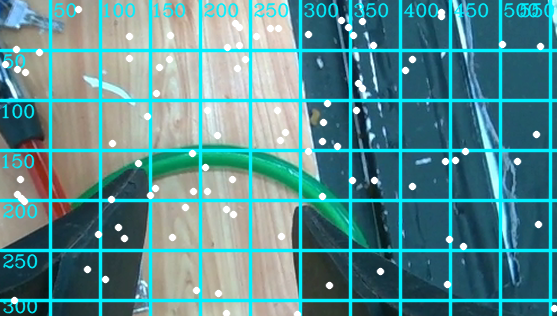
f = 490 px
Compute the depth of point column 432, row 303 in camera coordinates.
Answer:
About 78 millimetres.
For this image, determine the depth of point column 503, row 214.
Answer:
Close to 284 millimetres.
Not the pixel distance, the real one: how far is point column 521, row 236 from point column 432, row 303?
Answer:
Around 233 millimetres.
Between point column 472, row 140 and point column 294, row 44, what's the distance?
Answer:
Just about 114 millimetres.
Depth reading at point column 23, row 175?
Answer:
Maybe 259 millimetres.
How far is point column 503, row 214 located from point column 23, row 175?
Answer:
approx 268 millimetres
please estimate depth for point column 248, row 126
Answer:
Roughly 277 millimetres.
